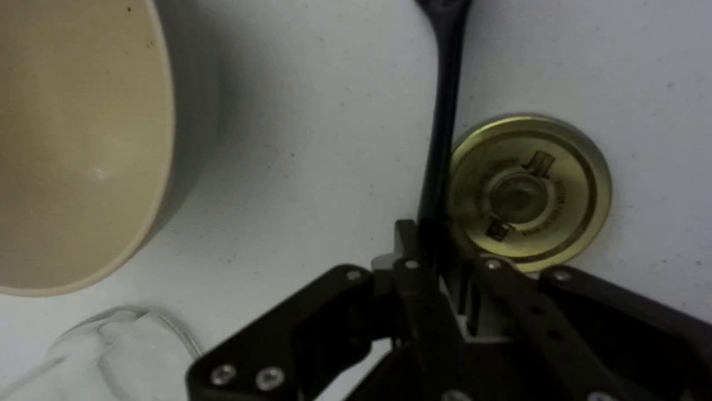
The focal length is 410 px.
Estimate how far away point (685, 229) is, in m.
0.16
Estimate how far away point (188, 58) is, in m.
0.13
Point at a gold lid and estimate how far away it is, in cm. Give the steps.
Pixel: (562, 223)
Endpoints: (450, 163), (606, 219)
Span in pixels = √((606 - 450)² + (219 - 163)²) = 166 px
Real span ≈ 6.4 cm
Depth = focal length × real span / span in pixels = 410 × 6.4 / 166 = 15.8 cm
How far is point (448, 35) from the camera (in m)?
0.15
